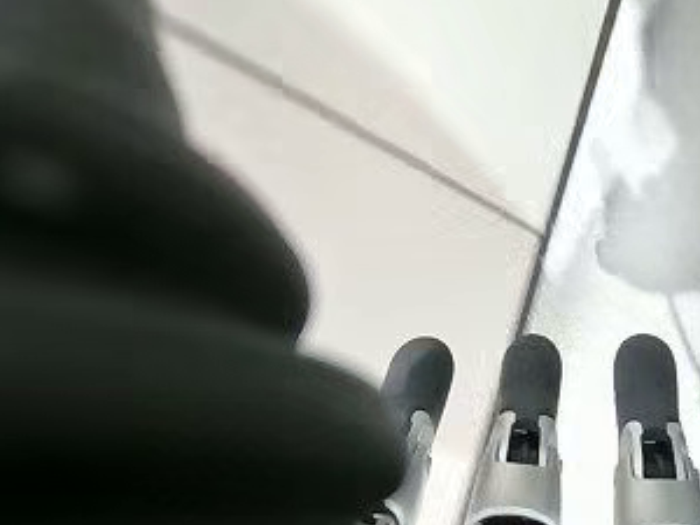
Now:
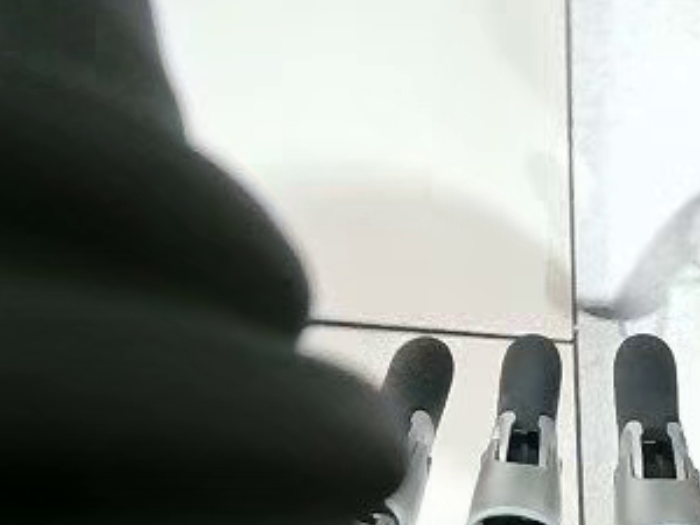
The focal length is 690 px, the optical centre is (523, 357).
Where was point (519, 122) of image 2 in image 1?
[549, 0]
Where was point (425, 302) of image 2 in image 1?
[393, 134]
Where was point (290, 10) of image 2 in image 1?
out of view
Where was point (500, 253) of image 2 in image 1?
[490, 122]
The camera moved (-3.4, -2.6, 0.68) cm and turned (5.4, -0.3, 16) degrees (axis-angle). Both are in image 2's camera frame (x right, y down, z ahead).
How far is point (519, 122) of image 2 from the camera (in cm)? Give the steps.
In image 1: (549, 0)
Lens distortion: small
With the camera's turn undone = (549, 0) rotated by (-5.4, 0.3, -16) degrees = (465, 84)
Shift in x = 465 - 519 = -54 px
Pixels from centre = 465 - 523 = -58 px
Depth = (focal length * move right - pixels from centre * move ahead) / shift = (690 * (-3.4) - (-58) * 0.68) / (-54) = (-2346 - (-39.44)) / (-54) = -2306.56 / (-54) = 42.7 cm
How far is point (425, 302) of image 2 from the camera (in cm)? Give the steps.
In image 1: (393, 134)
Lens distortion: small
With the camera's turn undone = (393, 134) rotated by (-5.4, 0.3, -16) degrees = (353, 246)
Shift in x = 353 - 425 = -72 px
Pixels from centre = 353 - 523 = -170 px
Depth = (focal length * move right - pixels from centre * move ahead) / shift = (690 * (-3.4) - (-170) * 0.68) / (-72) = (-2346 - (-115.6)) / (-72) = -2230.4 / (-72) = 31.0 cm
